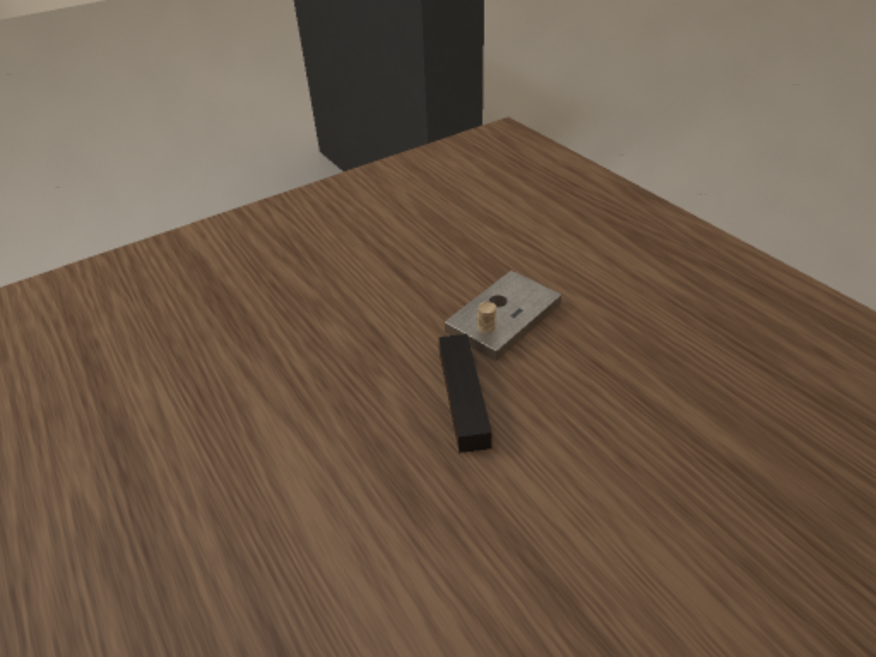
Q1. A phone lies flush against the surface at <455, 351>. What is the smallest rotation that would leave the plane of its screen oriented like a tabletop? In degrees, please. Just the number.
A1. 0

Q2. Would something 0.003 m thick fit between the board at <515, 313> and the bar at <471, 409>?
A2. Yep

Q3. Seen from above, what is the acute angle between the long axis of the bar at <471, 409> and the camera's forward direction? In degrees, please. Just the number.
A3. 6

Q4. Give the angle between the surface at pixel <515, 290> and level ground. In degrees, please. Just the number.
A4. 1

